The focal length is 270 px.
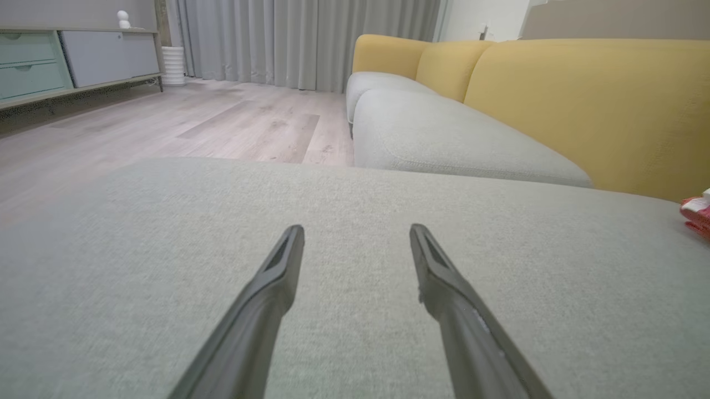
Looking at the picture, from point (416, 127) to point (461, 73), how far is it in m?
1.120

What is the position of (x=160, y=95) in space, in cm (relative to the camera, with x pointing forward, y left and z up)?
(228.7, 167.5, 101.2)

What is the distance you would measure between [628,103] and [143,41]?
2.965 m

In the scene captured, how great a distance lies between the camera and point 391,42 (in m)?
2.484

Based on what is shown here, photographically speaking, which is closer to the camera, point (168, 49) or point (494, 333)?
point (494, 333)

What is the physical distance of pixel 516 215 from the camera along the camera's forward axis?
321 millimetres

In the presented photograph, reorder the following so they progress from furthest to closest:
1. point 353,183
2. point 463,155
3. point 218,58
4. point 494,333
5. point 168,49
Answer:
point 218,58 > point 168,49 > point 463,155 > point 353,183 > point 494,333

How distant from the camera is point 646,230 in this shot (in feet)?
1.090

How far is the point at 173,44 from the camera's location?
2.924m

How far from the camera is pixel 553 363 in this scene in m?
0.169

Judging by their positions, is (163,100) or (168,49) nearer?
(163,100)

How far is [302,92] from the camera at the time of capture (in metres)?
3.221

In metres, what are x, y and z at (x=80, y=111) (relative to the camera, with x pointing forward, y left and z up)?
(1.690, 1.800, 0.660)

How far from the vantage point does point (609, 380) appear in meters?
0.162

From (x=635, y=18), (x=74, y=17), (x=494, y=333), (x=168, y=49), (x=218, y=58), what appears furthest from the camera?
(x=218, y=58)

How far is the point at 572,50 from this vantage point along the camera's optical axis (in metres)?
0.851

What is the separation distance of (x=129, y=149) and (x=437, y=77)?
1.955 metres

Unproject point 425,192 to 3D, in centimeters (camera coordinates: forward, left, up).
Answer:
(35.8, -9.3, 2.6)

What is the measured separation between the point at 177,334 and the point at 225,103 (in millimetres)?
2569

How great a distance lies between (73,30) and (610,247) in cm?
252.5

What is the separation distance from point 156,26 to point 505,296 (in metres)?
3.548

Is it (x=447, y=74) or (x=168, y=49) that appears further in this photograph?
(x=168, y=49)

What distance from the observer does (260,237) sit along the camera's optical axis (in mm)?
241
